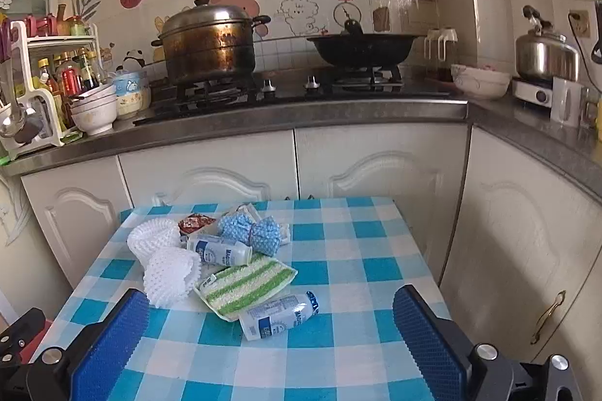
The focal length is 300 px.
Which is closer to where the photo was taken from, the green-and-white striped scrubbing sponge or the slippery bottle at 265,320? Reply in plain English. That would be the slippery bottle.
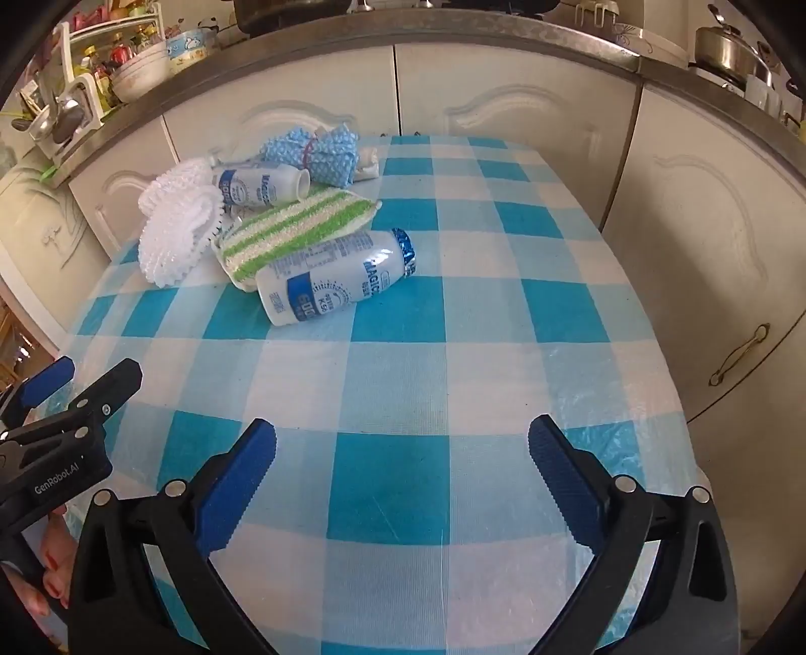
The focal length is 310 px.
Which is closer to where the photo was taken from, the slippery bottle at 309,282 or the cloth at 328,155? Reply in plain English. That would be the slippery bottle.
